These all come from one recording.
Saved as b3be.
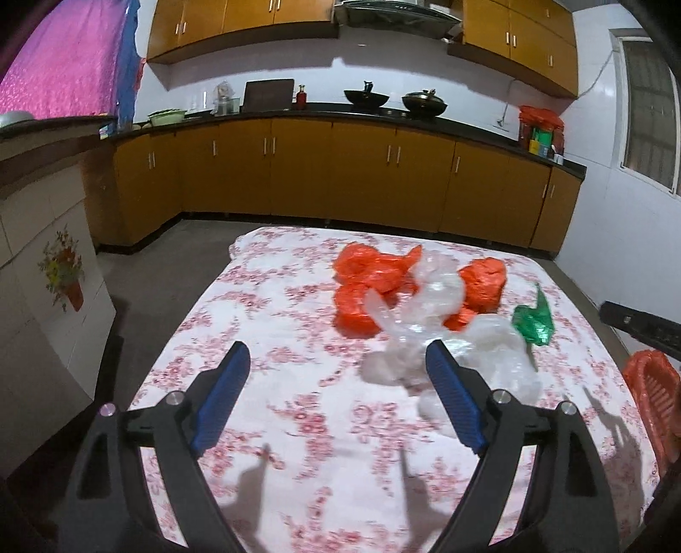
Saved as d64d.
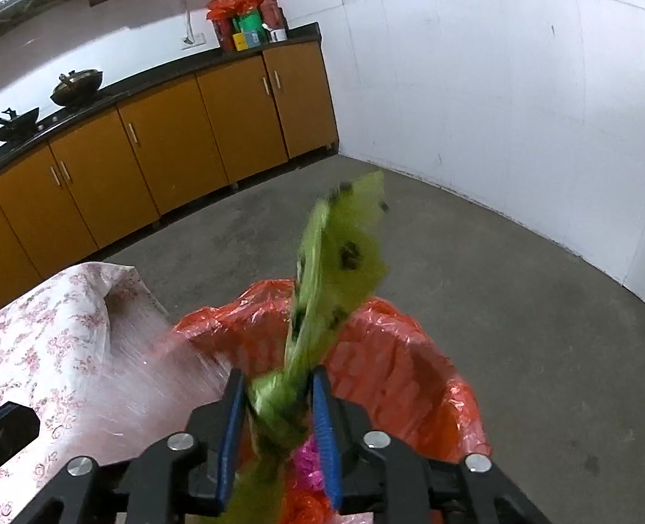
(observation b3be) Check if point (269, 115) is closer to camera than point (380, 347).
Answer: No
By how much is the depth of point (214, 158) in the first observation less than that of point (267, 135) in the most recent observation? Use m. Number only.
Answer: 0.29
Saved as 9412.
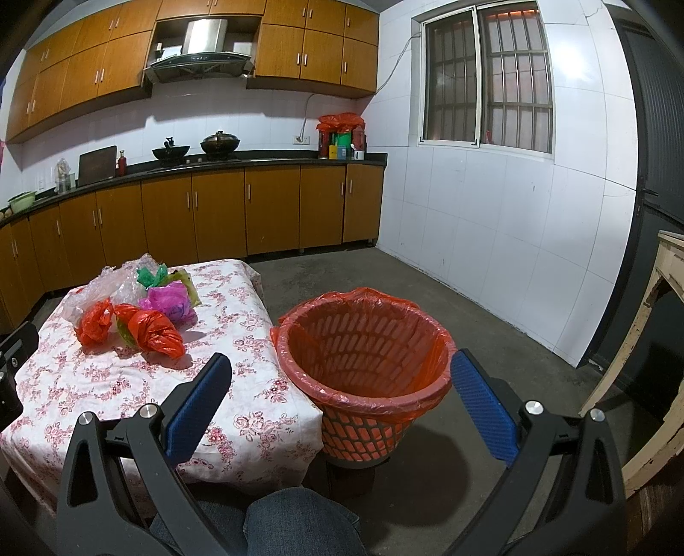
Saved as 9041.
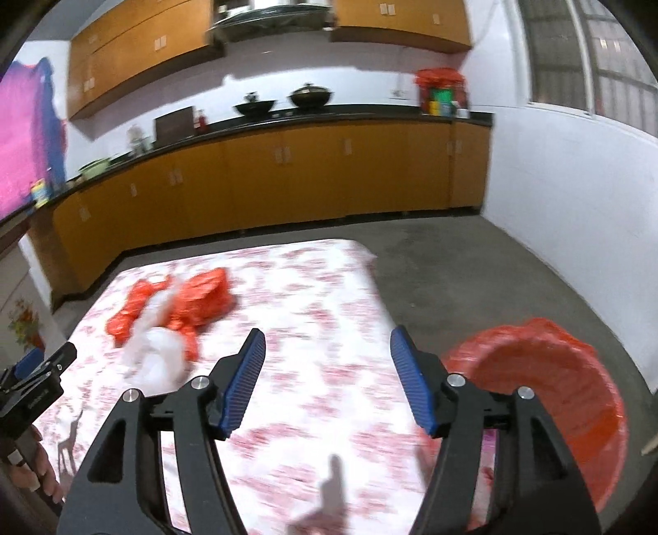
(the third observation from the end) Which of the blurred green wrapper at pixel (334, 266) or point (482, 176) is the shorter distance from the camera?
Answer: blurred green wrapper at pixel (334, 266)
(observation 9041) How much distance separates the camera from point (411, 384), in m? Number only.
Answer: 0.08
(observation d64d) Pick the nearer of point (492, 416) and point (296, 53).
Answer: point (492, 416)
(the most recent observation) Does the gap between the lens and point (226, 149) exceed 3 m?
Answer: No
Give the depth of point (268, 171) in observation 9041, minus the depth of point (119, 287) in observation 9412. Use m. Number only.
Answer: 1.16
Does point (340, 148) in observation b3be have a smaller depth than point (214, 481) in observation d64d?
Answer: No
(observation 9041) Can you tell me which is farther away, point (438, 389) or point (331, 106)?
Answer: point (331, 106)
